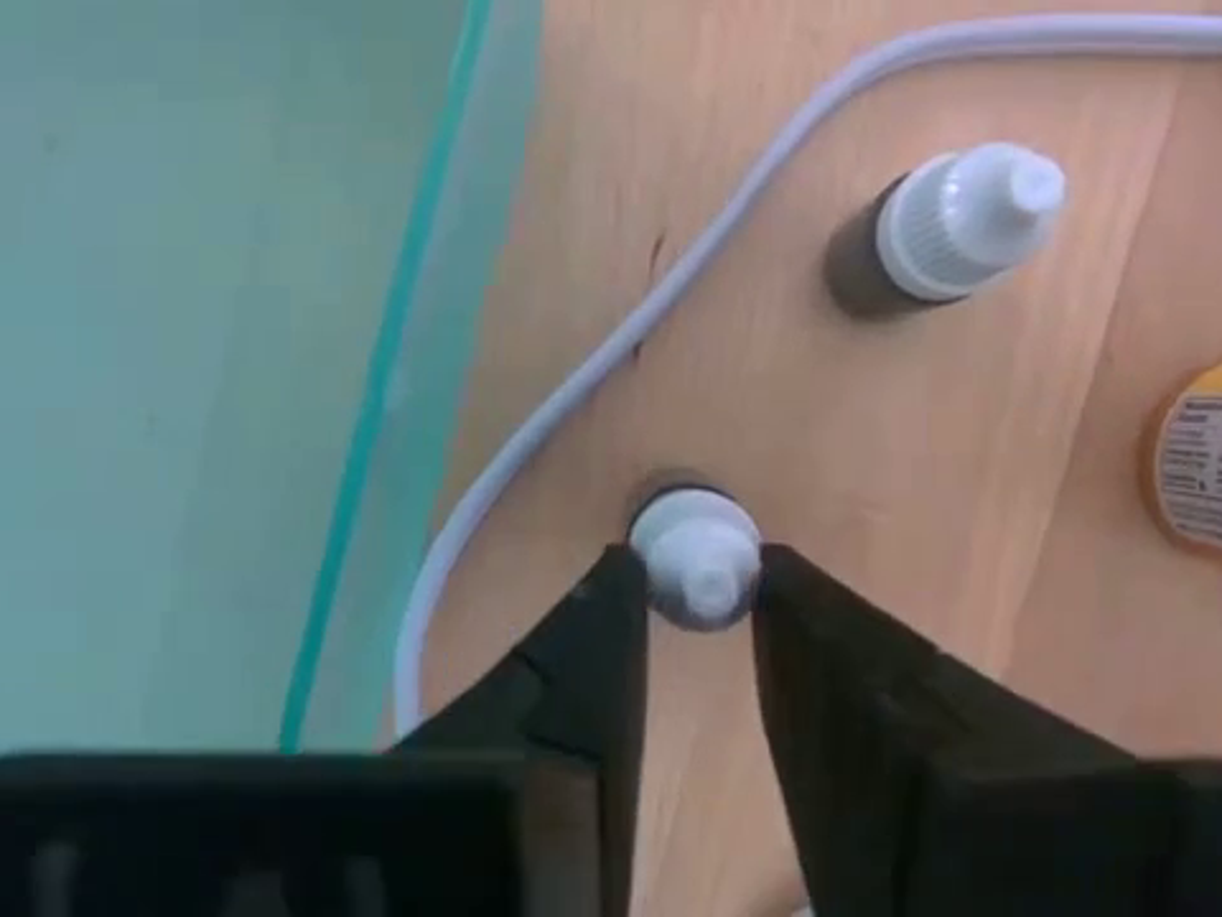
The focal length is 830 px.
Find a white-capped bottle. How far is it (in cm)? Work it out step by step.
Location: (691, 554)
Edge pixels: (676, 490), (726, 627)
Apparent size = √((726 − 676)² + (627 − 490)²) = 146 px
Actual size ≈ 1.9 cm
Depth = focal length × actual size ÷ apparent size = 830 × 1.9 ÷ 146 = 10.8 cm
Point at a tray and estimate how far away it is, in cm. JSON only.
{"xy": [98, 332], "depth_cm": 13.8}
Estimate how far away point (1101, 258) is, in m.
0.135
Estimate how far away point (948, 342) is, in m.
0.136
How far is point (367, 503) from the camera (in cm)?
13.9
